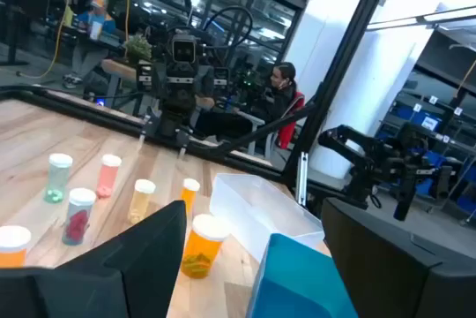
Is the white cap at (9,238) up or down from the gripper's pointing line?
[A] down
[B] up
[A]
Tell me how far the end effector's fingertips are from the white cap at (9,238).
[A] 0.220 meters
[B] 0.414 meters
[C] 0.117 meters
[A]
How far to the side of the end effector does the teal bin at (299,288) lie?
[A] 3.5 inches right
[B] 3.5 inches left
[A]
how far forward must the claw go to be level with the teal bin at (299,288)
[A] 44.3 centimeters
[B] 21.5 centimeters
[B]
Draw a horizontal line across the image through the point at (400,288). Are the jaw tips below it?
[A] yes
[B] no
[B]
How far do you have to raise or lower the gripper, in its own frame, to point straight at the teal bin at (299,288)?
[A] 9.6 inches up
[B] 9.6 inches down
[B]
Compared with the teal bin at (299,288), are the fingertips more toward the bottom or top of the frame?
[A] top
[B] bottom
[A]
